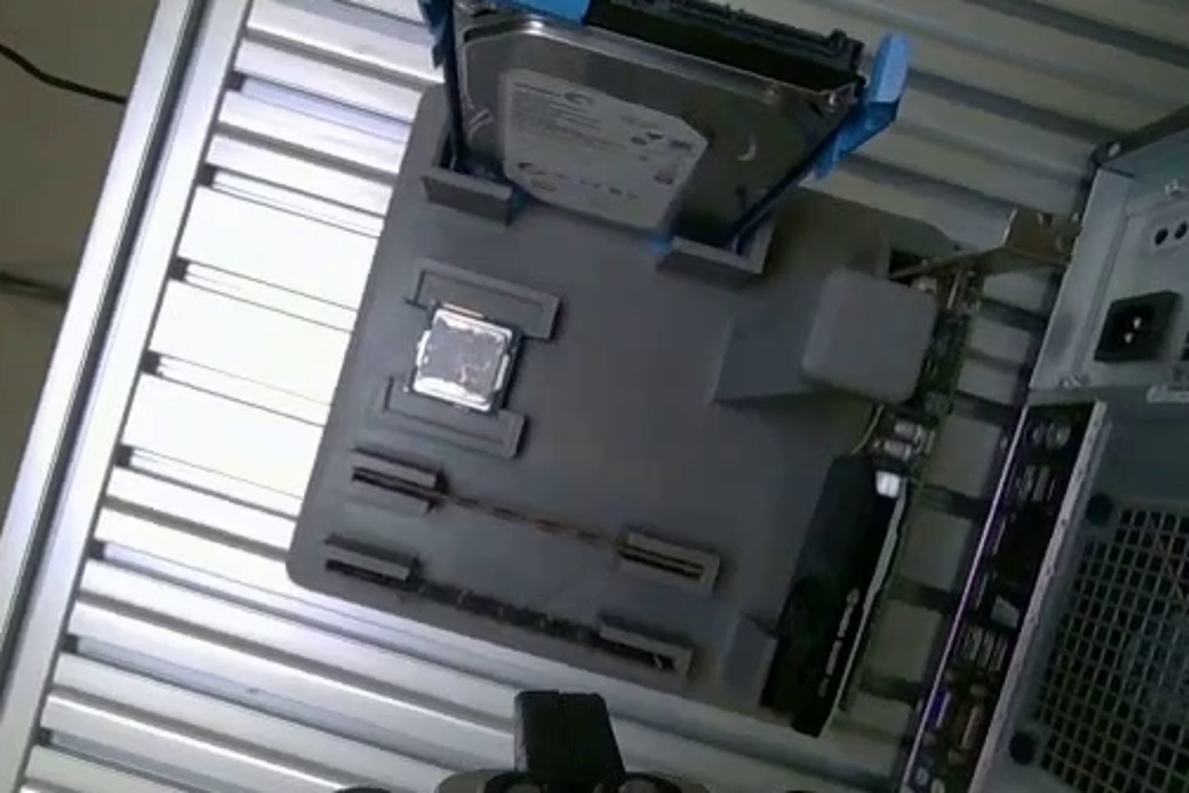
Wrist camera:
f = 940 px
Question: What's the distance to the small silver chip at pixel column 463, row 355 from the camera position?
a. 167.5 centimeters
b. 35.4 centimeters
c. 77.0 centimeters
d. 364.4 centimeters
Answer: b

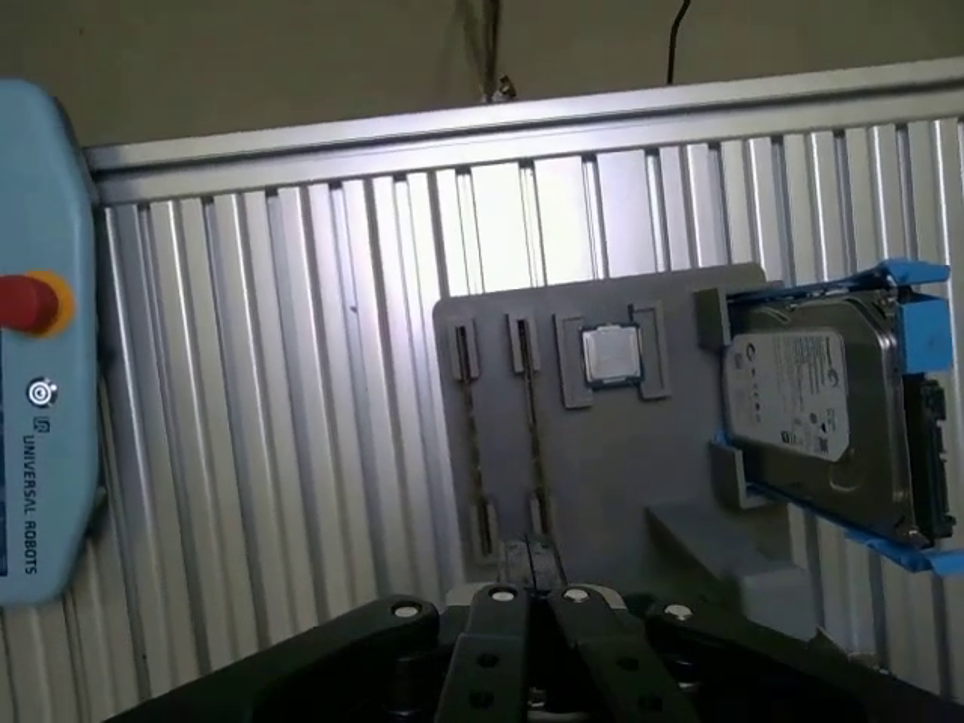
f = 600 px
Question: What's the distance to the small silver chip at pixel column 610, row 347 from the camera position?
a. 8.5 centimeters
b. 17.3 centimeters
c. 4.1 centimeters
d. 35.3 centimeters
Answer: d

